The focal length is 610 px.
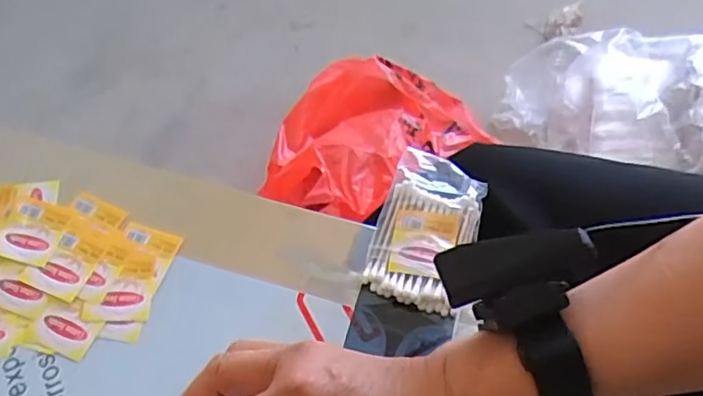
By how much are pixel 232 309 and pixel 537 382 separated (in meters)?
0.182

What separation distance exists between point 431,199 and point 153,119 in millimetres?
771

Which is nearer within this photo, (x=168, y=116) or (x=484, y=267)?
(x=484, y=267)

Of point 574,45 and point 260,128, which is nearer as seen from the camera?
point 574,45

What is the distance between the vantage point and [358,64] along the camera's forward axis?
90.3 cm

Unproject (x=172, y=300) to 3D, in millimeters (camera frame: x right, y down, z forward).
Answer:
(-109, 62, 374)

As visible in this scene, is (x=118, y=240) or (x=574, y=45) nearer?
(x=118, y=240)

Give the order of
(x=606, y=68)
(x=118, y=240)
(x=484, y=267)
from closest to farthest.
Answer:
(x=484, y=267), (x=118, y=240), (x=606, y=68)

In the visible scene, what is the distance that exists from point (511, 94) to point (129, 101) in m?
0.649

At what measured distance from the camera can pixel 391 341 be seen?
365 millimetres

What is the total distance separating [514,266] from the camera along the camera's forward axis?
0.285m

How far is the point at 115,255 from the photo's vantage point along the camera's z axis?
0.385 meters

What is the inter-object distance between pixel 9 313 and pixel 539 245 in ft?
0.998

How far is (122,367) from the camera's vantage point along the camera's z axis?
352mm

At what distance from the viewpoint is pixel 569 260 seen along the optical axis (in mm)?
281

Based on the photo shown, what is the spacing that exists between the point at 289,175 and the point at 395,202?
0.357 meters

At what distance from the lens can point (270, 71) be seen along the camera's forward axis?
1140mm

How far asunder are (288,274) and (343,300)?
0.039 meters

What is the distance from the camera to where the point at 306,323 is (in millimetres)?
366

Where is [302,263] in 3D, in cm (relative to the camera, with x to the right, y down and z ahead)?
(-3.1, 4.2, 38.9)

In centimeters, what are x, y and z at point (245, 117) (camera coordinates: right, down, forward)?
(-17.7, -13.4, 102.8)

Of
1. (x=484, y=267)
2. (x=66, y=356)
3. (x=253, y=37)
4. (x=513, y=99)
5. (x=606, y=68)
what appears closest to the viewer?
(x=484, y=267)

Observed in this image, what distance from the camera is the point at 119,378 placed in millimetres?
349
